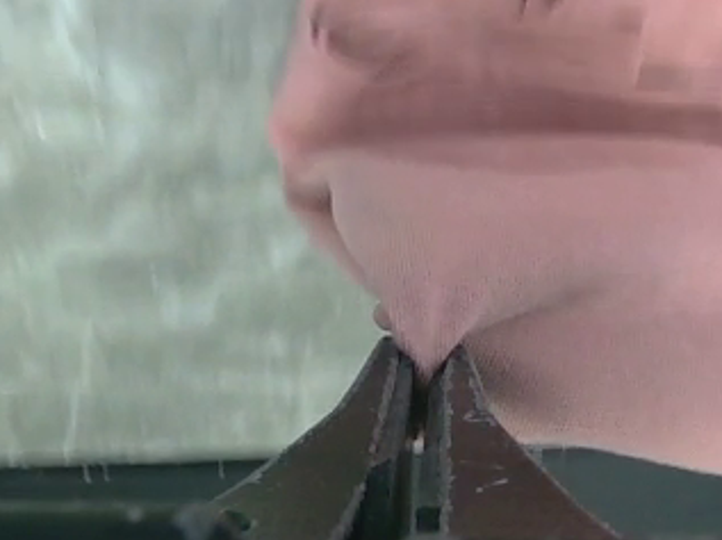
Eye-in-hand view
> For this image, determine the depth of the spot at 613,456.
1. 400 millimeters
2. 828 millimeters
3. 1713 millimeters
1
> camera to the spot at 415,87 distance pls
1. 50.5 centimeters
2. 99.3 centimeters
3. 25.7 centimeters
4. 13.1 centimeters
3
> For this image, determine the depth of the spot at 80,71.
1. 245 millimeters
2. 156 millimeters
1
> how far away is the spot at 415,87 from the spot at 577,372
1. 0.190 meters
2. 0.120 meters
2
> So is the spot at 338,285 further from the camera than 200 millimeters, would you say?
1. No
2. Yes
2
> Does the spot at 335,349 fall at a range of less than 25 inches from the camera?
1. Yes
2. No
1
